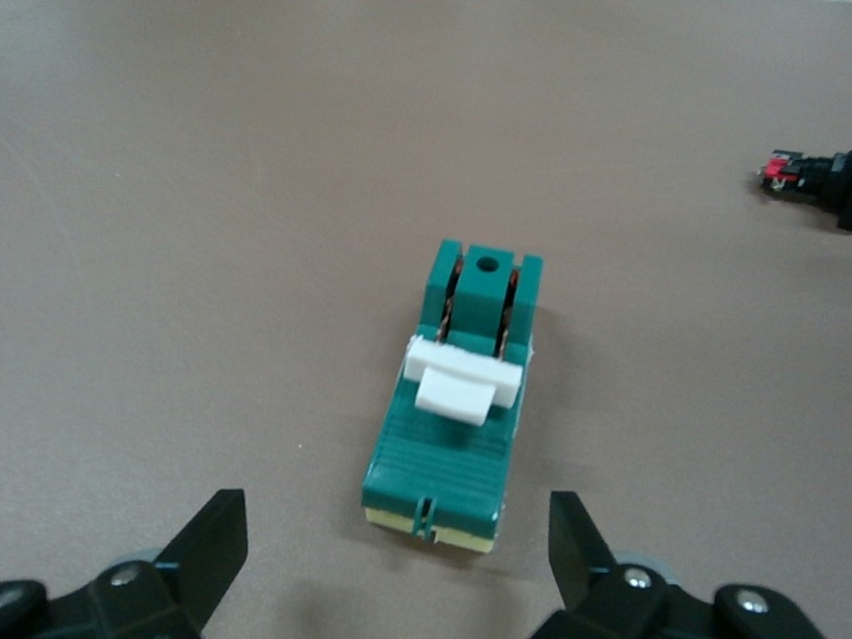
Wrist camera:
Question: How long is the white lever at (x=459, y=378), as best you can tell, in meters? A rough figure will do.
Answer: My estimate is 0.04 meters.

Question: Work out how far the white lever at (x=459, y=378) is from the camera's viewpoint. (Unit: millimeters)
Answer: 165 millimeters from the camera.

